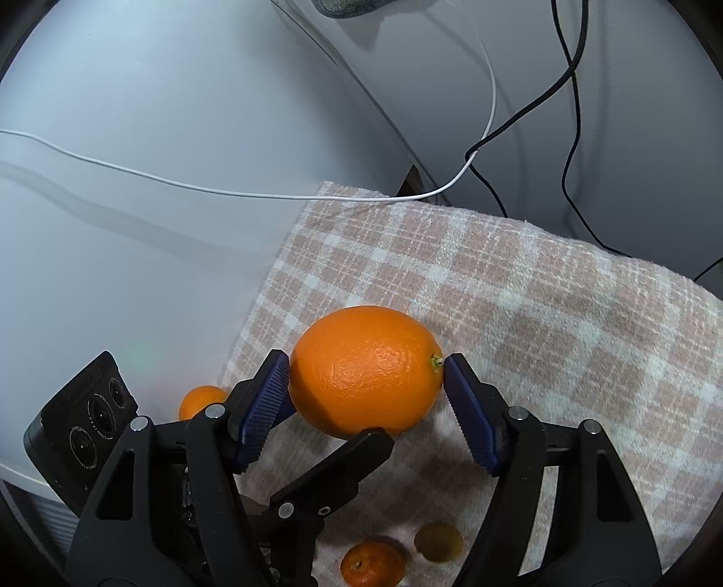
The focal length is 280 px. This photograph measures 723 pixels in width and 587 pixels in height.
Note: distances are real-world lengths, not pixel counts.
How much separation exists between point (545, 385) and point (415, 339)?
0.07 m

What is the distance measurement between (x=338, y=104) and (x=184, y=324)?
0.29 metres

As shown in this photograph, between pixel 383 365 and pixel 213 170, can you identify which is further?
pixel 213 170

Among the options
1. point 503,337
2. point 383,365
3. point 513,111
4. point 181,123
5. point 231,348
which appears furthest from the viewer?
point 231,348

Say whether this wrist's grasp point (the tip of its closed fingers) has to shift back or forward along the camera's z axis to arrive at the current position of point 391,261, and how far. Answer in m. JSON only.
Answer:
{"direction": "forward", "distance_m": 0.062}

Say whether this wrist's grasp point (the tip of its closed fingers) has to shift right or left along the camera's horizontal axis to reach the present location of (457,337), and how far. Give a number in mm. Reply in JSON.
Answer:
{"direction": "right", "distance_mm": 51}

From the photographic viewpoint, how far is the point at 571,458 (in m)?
0.05

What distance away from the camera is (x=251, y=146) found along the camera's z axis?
22.2cm

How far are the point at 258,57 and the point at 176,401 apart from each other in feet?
1.20

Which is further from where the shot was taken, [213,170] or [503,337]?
[213,170]

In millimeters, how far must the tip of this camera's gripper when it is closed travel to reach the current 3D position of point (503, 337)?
73

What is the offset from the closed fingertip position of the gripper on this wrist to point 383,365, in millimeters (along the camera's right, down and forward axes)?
(7, -6, -25)

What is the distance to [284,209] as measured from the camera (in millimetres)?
271

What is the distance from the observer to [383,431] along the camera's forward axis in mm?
97

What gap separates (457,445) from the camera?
0.12 metres

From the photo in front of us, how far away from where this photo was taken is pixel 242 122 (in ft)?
0.68

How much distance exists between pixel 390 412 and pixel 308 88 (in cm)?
29.7

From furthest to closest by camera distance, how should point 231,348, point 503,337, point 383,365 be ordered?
1. point 231,348
2. point 503,337
3. point 383,365

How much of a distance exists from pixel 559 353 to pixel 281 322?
211 mm

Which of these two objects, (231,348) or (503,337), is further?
(231,348)

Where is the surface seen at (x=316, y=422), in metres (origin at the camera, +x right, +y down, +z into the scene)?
(-0.020, 0.061, 0.112)

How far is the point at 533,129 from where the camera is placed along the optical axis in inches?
8.25

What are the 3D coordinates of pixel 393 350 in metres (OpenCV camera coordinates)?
(0.012, 0.025, 0.107)

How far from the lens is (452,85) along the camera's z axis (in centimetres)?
21.4

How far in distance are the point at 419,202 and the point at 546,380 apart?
0.15m

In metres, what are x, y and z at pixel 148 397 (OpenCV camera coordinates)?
(-0.226, 0.118, 0.211)

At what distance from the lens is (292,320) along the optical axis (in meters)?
0.23
